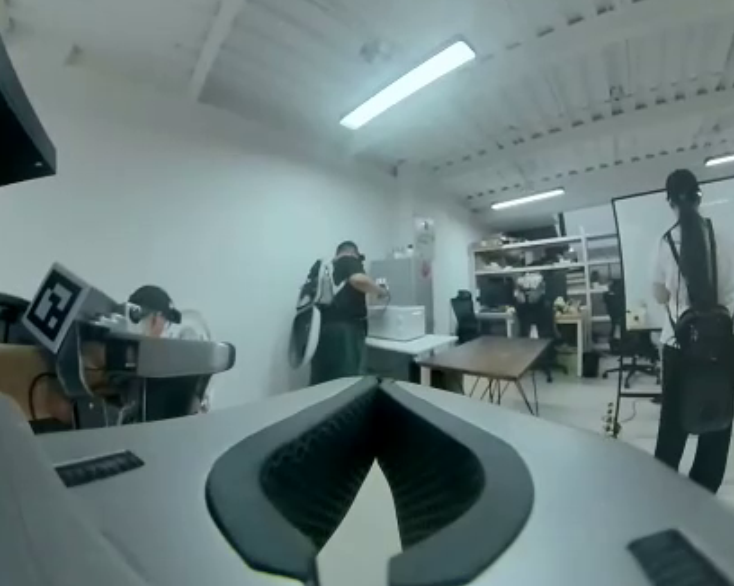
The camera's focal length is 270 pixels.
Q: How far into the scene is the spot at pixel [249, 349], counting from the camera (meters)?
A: Depth: 3.063 m.
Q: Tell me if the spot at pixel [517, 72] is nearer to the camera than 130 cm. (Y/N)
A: N.
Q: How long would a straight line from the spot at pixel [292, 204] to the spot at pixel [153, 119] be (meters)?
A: My estimate is 1.938 m.
